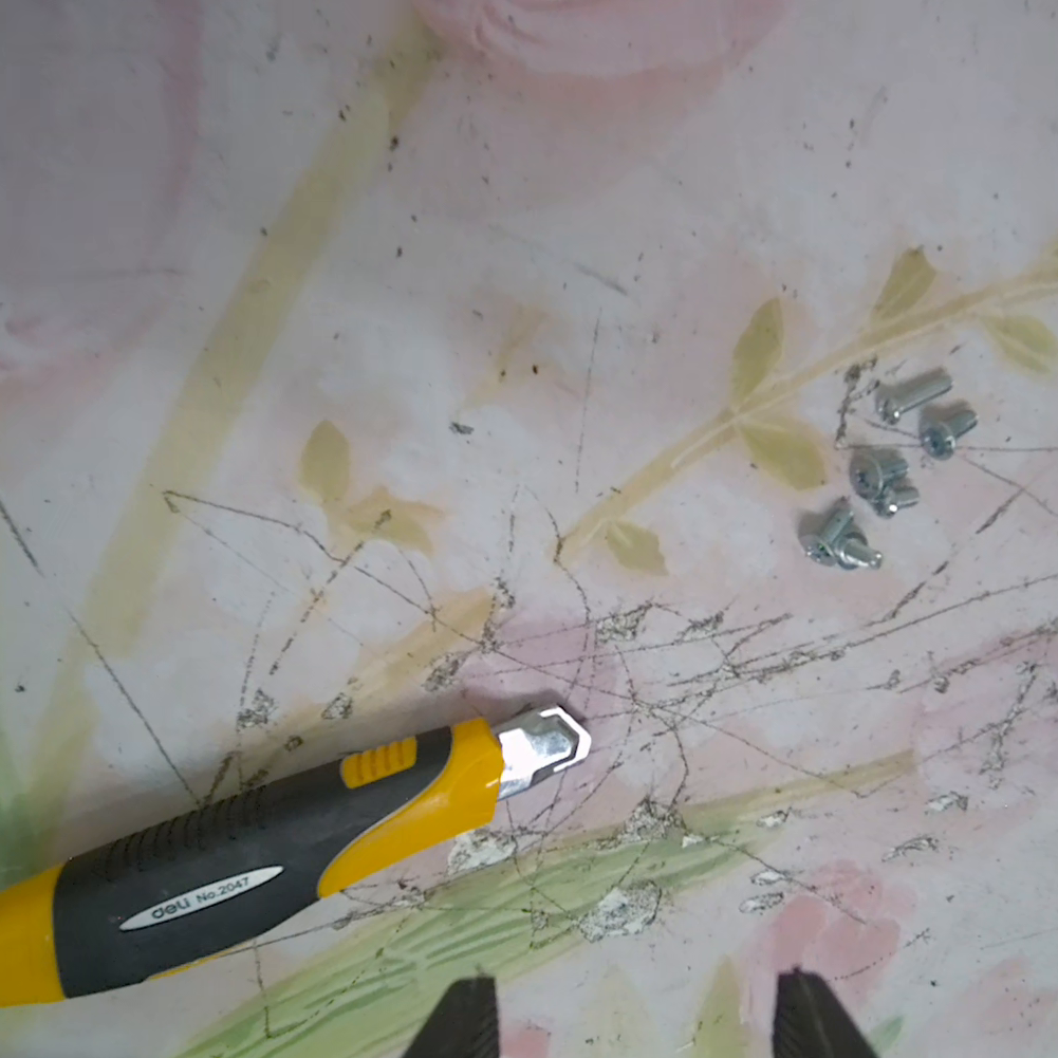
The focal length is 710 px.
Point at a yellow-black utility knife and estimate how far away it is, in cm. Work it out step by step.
Pixel: (201, 880)
Opposite edges: (245, 791), (292, 914)
Size in pixels = sqrt((292 - 245)^2 + (914 - 791)^2) = 132 px
True size ≈ 3.3 cm
Distance = focal length * true size / size in pixels = 710 * 3.3 / 132 = 17.8 cm
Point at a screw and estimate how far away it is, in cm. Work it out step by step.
Pixel: (898, 396)
Opposite edges: (877, 410), (948, 375)
Size in pixels = sqrt((948 - 877)^2 + (410 - 375)^2) = 79 px
True size ≈ 2.3 cm
Distance = focal length * true size / size in pixels = 710 * 2.3 / 79 = 20.7 cm
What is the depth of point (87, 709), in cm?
17.9
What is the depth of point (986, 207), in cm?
19.6
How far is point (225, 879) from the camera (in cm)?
17.7
